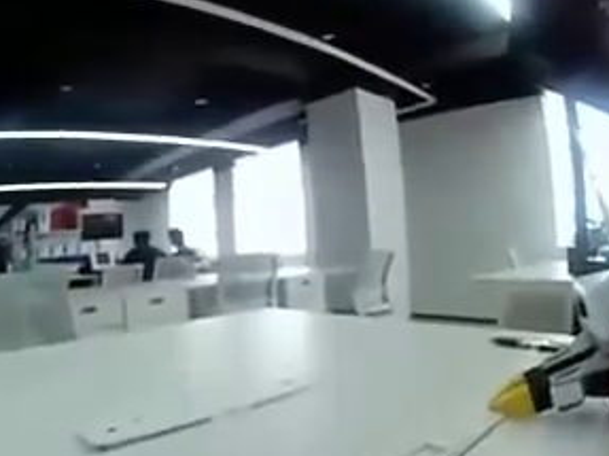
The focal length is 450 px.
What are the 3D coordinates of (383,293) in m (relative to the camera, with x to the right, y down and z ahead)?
(0.782, 0.631, 4.411)

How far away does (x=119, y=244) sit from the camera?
18.479 ft

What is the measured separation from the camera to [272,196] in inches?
241.89

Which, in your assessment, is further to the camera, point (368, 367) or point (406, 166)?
point (406, 166)

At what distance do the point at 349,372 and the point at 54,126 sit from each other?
532.3 cm

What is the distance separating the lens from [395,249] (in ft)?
16.168

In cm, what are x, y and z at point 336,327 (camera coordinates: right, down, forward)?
(7.2, 21.8, 98.1)

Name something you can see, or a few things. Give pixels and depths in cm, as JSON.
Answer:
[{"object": "longer white strip", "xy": [187, 412], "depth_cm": 44.9}]

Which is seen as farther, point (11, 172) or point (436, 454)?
point (11, 172)

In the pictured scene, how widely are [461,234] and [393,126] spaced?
1.503 meters

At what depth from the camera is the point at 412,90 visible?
202.82 inches

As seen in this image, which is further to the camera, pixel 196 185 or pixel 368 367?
pixel 196 185

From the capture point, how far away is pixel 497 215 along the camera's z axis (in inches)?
198.71

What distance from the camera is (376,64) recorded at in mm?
4610

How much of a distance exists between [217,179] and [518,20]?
428.3cm

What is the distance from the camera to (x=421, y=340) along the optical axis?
80.5 centimetres

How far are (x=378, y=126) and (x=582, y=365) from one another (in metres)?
4.974

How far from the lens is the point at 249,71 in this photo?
4552 mm
